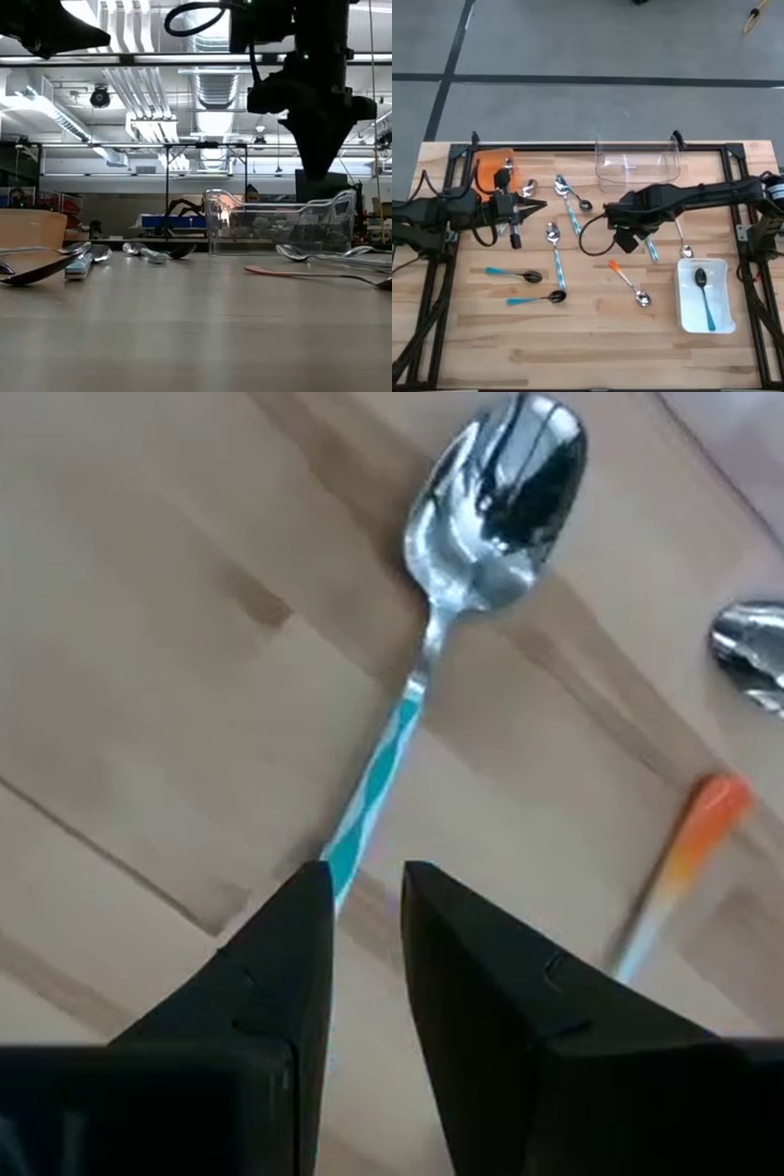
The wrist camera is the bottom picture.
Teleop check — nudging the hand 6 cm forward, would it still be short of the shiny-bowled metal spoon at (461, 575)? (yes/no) yes
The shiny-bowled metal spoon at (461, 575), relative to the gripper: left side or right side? right
